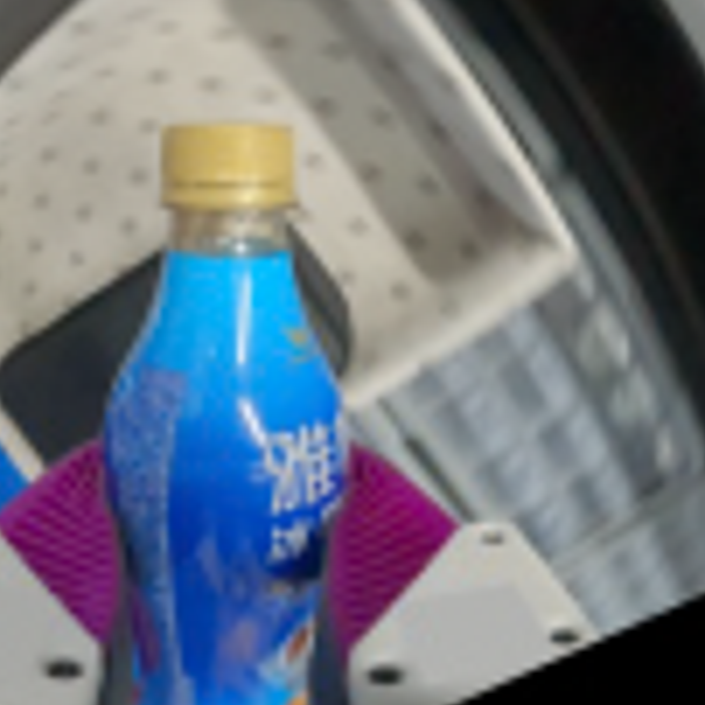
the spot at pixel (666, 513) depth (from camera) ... 0.586 m.
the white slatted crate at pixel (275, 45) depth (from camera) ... 0.414 m.
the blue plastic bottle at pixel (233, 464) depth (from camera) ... 0.106 m.
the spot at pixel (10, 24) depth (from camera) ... 0.378 m.
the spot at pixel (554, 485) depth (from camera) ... 0.579 m.
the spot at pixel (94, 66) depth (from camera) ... 0.390 m.
